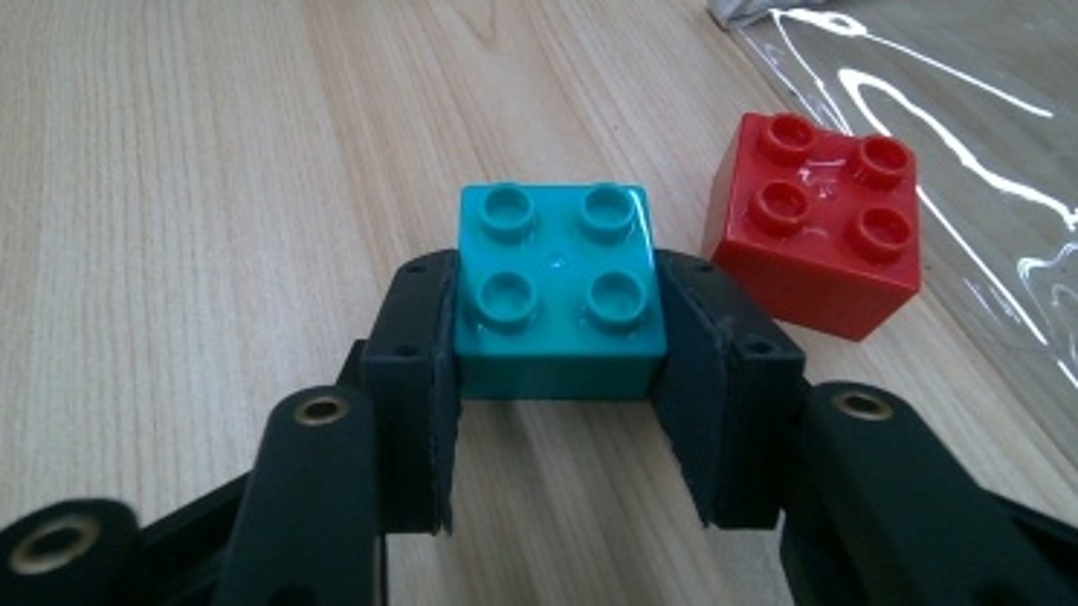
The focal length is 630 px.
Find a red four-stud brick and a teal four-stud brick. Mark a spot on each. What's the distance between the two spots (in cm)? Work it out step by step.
Red four-stud brick: at (821, 218), depth ≈ 10.6 cm
Teal four-stud brick: at (557, 291), depth ≈ 8.9 cm
Offset in the image plane ≈ 4.7 cm
Depth offset = 10.6 - 8.9 = 1.7 cm
Total distance = √(offset in the image plane² + depth offset²) = √(4.7² + 1.7²) = 5.0 cm
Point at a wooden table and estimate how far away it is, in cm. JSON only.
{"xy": [184, 201], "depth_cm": 12.9}
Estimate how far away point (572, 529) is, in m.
0.097
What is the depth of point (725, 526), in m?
0.074
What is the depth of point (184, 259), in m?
0.121
